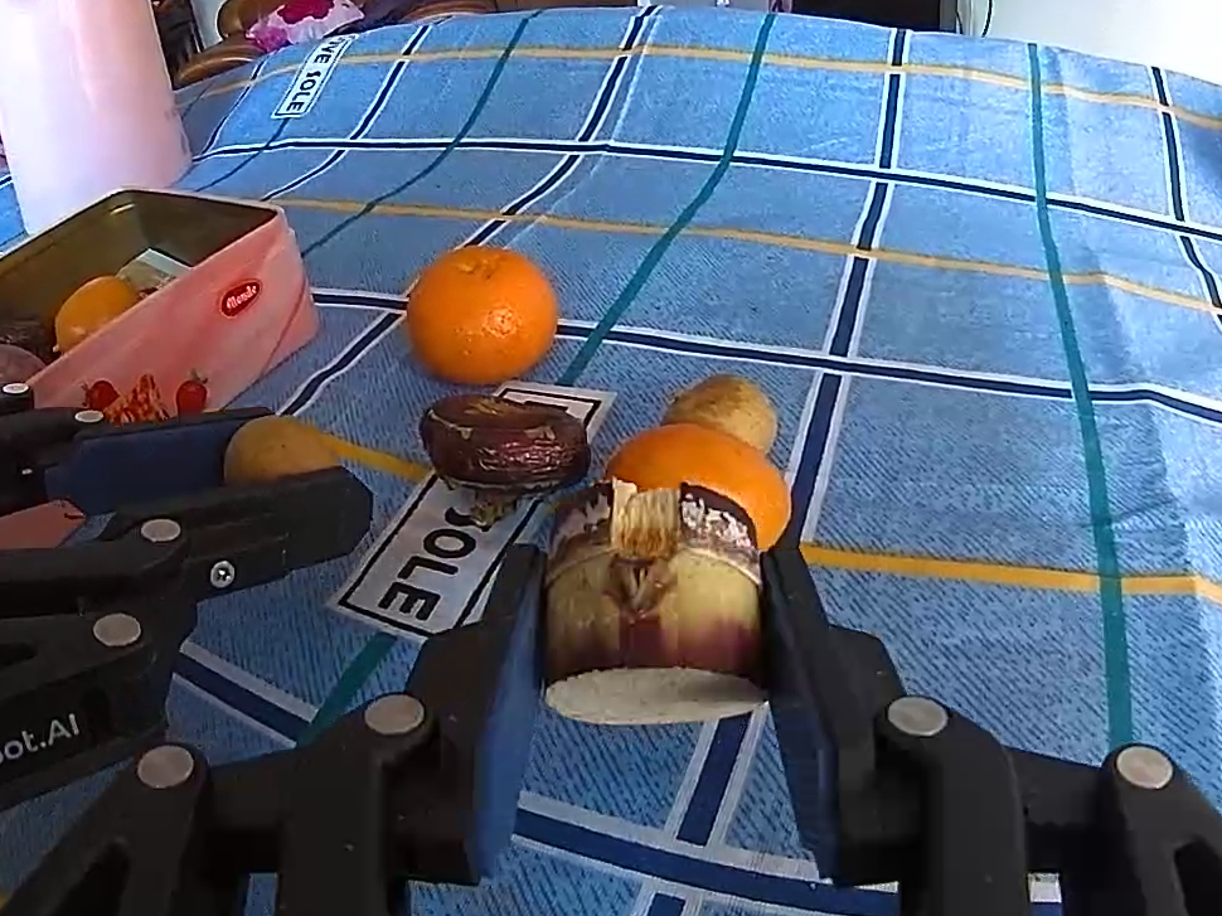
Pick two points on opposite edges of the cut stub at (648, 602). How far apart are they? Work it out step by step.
Actual size ≈ 2.9 cm
Endpoints: (547, 602), (759, 602)
Size in pixels = 759 - 547 = 212 px
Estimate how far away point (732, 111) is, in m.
0.389
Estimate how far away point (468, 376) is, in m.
0.227
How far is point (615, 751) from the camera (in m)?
0.135
